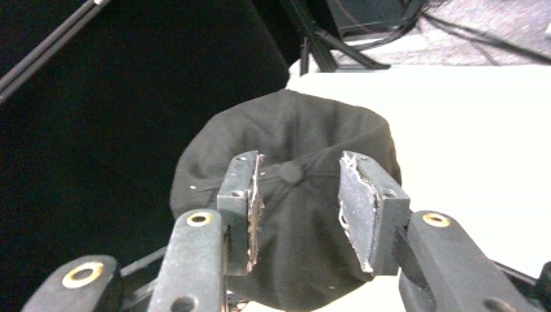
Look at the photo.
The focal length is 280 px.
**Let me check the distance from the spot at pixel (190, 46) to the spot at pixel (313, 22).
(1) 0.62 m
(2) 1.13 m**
(1)

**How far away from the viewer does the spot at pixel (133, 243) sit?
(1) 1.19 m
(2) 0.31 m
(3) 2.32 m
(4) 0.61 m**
(1)

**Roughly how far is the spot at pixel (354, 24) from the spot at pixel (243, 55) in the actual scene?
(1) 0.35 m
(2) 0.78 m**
(2)

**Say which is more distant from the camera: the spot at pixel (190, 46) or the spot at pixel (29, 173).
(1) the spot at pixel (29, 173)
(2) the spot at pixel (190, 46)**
(2)

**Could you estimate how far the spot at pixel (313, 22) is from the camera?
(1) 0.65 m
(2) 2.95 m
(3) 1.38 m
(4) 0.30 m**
(3)

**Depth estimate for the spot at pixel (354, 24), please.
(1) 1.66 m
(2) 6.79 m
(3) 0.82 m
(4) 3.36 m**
(1)

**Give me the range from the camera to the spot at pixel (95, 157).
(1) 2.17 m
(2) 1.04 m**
(2)

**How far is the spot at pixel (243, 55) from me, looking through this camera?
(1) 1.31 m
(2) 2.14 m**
(1)

